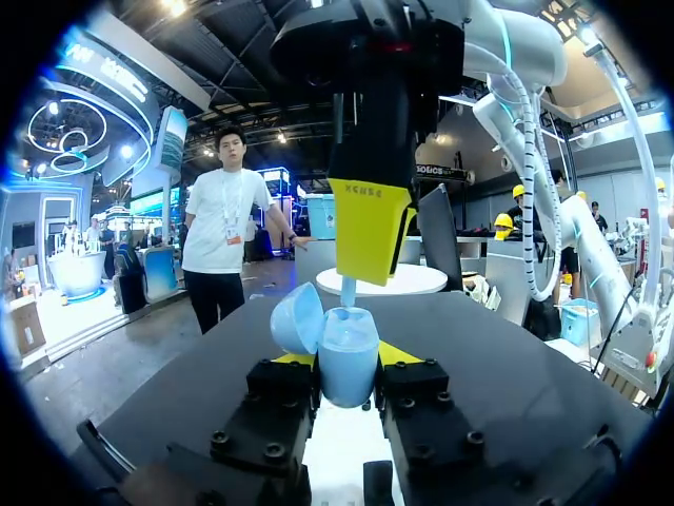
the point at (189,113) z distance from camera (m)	2.366
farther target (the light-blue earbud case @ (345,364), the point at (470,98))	point at (470,98)
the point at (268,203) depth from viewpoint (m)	1.172
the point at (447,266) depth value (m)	1.027
